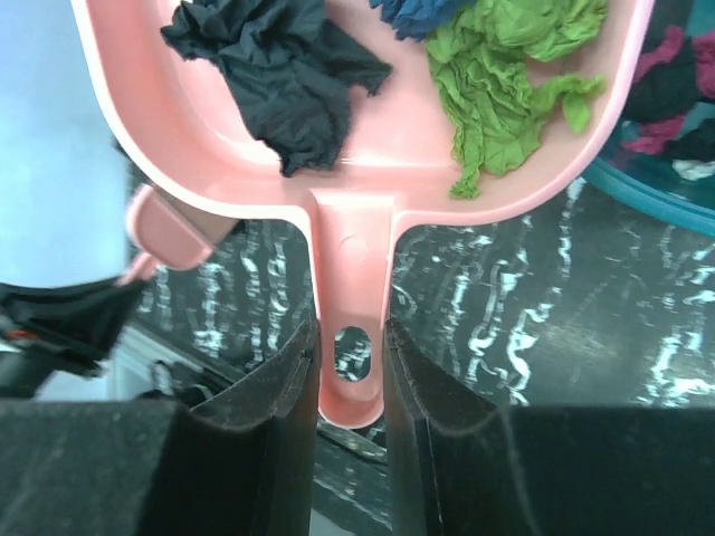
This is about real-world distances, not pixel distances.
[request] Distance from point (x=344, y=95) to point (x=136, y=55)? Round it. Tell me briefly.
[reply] 0.06 meters
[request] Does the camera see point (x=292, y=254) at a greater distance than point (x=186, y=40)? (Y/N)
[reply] Y
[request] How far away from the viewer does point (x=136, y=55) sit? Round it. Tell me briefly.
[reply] The camera is 0.12 meters from point (x=136, y=55).
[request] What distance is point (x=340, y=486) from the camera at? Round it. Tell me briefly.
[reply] 0.61 meters.
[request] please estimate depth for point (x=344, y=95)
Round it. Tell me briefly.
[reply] The depth is 0.14 meters.
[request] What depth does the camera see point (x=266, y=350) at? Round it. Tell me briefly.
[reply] Depth: 0.65 meters.
